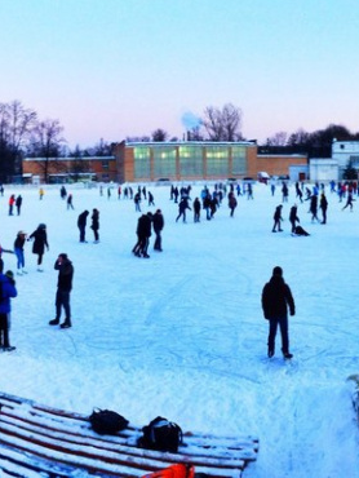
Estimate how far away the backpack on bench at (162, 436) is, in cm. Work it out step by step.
Edges: (137, 439), (182, 439)
Actual span ≈ 33.6 cm
Span in pixels = 182 - 137 = 45 px
Focal length ≈ 660 px
Depth = focal length × actual span / span in pixels = 660 × 33.6 / 45 = 492.8 cm
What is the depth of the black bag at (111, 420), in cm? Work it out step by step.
Edges: (88, 421), (129, 423)
Actual span ≈ 32.4 cm
Span in pixels = √((129 - 88)² + (423 - 421)²) = 41 px
Depth = focal length × actual span / span in pixels = 660 × 32.4 / 41 = 521.6 cm
